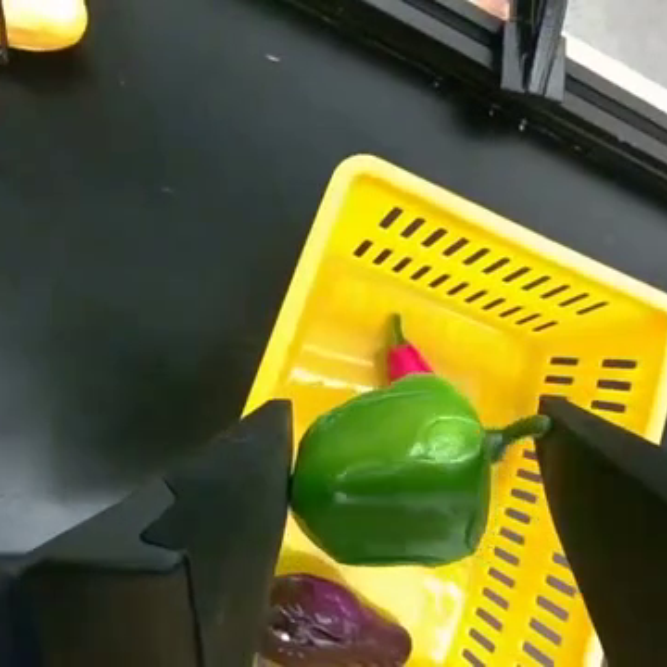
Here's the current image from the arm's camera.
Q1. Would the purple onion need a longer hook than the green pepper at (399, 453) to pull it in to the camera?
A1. yes

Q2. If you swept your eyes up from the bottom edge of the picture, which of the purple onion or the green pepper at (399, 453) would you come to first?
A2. the purple onion

